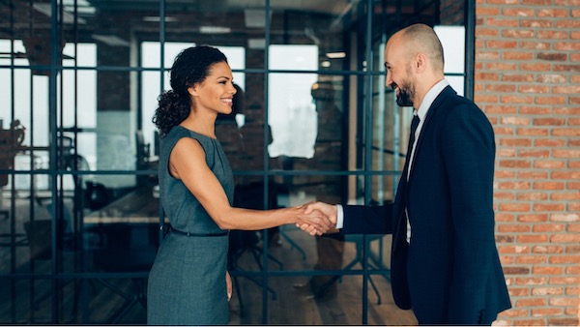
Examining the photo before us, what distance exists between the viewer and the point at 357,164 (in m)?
10.2

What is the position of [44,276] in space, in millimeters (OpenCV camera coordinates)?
(-1397, 642, 3570)

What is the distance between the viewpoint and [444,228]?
201 centimetres

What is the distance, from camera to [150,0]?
10.3 metres

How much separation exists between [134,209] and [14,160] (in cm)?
172

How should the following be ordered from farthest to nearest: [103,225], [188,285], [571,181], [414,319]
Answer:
[103,225]
[414,319]
[571,181]
[188,285]

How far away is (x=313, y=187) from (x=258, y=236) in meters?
3.29

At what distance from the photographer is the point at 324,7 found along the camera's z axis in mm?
10047

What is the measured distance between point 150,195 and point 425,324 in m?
7.13

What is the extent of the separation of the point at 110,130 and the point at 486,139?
31.9 ft

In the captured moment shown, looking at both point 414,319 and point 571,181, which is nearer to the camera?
point 571,181

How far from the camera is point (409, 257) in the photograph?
211cm

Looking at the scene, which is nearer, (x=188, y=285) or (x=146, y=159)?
(x=188, y=285)

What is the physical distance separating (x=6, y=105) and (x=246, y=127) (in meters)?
3.64

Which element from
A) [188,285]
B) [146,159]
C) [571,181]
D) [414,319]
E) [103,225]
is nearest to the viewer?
[188,285]

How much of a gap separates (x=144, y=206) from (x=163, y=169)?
6721 millimetres

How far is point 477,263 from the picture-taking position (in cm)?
190

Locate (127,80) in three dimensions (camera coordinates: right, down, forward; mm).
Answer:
(-2794, -1418, 10742)

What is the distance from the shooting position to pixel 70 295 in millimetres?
5801

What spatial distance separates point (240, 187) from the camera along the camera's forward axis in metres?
8.16

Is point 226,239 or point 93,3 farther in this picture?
point 93,3

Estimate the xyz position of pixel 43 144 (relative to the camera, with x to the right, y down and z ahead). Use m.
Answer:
(-4.00, -0.31, 10.13)

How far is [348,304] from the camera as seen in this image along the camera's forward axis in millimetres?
5516
